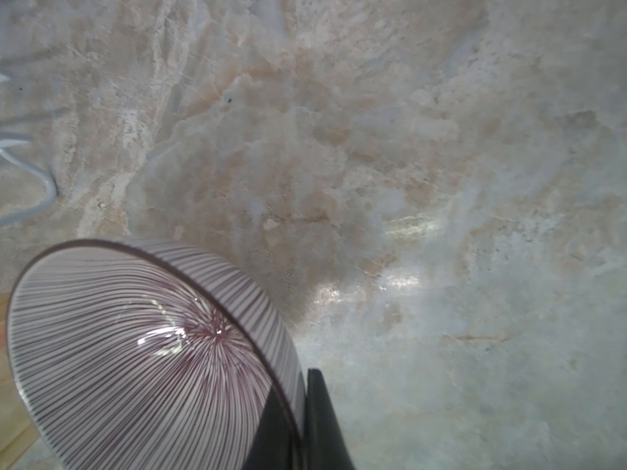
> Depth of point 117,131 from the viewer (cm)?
13.2 cm
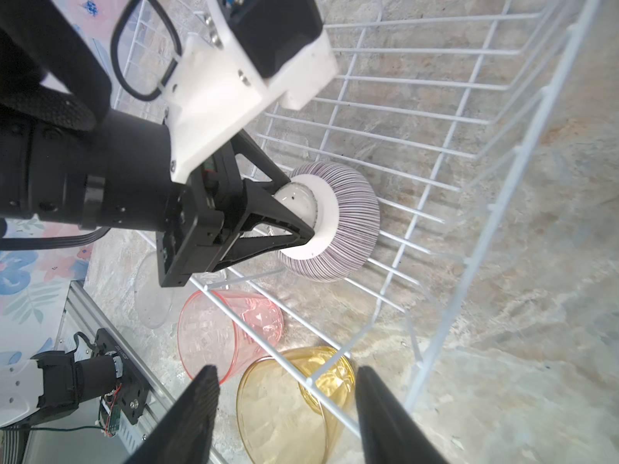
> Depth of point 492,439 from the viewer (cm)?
20.8 cm
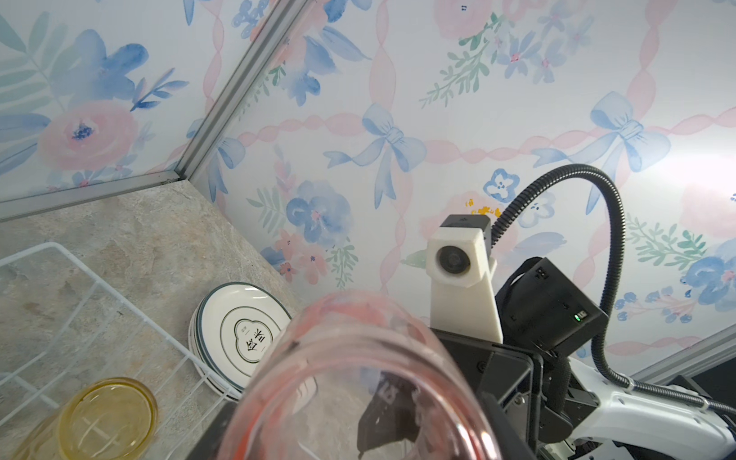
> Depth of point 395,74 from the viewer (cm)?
58.2 cm
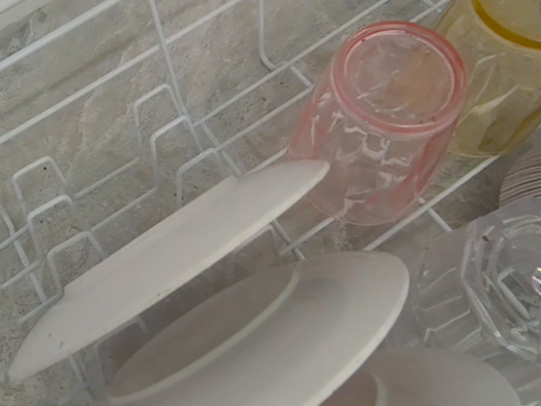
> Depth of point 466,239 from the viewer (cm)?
27.1 cm
